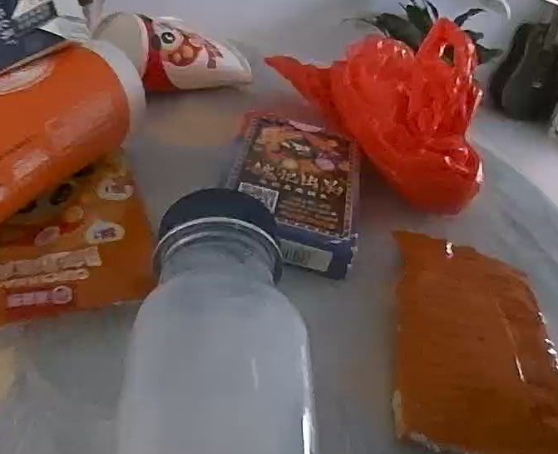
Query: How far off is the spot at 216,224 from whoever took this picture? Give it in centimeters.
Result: 14.7 cm
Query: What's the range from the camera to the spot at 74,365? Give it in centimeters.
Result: 15.0 cm
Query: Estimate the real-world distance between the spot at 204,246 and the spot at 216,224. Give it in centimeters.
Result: 0.8 cm
